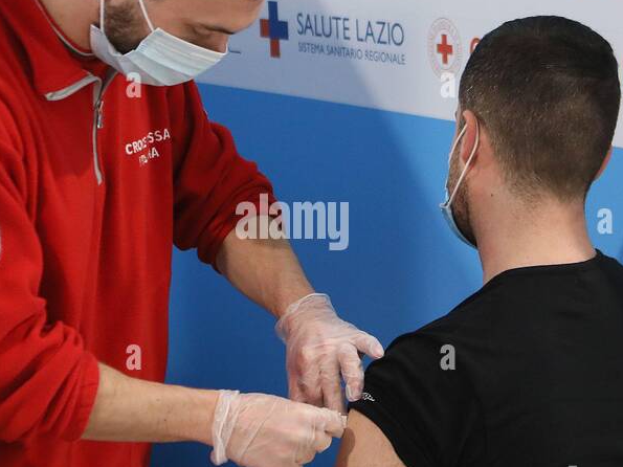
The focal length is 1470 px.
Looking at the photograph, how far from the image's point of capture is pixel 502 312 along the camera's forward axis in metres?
1.69

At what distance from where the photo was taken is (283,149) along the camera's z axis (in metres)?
2.89

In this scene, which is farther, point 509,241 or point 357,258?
point 357,258

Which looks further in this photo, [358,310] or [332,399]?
[358,310]

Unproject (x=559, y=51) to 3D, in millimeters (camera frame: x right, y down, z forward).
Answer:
(297, -218, 1771)

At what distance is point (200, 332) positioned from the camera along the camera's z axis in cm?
318

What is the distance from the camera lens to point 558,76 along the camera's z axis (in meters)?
1.76

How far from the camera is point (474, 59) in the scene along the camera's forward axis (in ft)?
5.97

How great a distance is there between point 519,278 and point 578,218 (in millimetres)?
119

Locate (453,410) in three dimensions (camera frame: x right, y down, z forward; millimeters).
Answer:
(160, 200, 1650)

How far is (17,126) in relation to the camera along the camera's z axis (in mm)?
1780

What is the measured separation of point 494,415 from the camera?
165 centimetres

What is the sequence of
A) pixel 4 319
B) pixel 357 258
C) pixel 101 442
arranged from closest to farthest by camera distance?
pixel 4 319 → pixel 101 442 → pixel 357 258

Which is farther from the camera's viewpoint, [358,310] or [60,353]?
[358,310]

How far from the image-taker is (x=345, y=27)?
8.69 ft

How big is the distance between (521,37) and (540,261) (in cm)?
27

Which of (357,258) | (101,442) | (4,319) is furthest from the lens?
(357,258)

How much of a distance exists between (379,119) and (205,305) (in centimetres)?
75

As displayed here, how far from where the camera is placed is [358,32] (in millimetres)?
2617

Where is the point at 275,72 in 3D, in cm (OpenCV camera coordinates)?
(-7, -31, 289)

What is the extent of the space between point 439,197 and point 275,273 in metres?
0.39

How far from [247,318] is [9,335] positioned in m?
1.36

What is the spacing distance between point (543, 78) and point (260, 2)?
1.23ft
